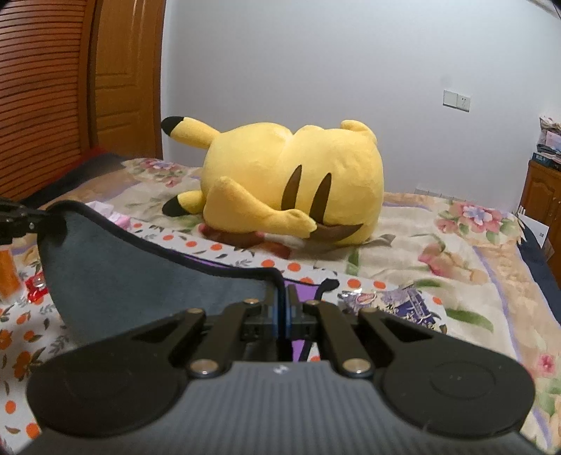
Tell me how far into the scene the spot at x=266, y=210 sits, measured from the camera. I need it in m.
I'd estimate 0.43 m.
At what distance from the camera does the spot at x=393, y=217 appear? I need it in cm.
Estimated at 61 cm.
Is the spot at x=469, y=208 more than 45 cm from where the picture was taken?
Yes
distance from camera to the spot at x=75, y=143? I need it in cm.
69 cm from the camera.
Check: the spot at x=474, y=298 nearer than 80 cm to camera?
Yes
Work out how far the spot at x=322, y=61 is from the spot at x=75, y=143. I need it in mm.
The distance is about 1300 mm.
